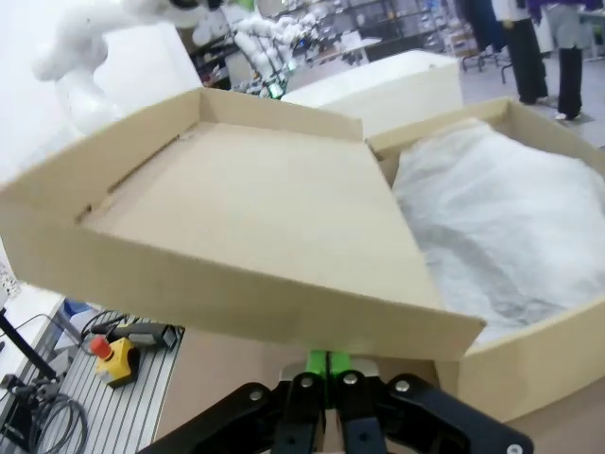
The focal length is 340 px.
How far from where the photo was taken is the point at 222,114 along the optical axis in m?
0.401

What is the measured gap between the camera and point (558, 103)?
2.208m

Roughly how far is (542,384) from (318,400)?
17.4 cm

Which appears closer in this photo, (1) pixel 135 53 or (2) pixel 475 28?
(1) pixel 135 53

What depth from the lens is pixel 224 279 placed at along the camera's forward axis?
0.101m

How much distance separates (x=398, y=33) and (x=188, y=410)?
5.854m

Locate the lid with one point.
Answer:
(235, 203)

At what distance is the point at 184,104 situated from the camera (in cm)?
32.6

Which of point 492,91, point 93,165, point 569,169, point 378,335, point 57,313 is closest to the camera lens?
point 378,335

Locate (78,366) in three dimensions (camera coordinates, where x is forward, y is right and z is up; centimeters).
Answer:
(69.0, -56.2, -32.9)

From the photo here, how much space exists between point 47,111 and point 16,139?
0.633 ft

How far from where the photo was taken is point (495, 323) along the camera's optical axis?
0.676ft

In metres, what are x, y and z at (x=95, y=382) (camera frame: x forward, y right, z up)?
(0.621, -0.465, -0.330)

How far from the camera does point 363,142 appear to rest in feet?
1.403

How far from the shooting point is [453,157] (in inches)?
14.31

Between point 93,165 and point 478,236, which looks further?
point 478,236

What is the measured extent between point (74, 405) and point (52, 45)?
0.809m

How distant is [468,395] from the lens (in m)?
0.163
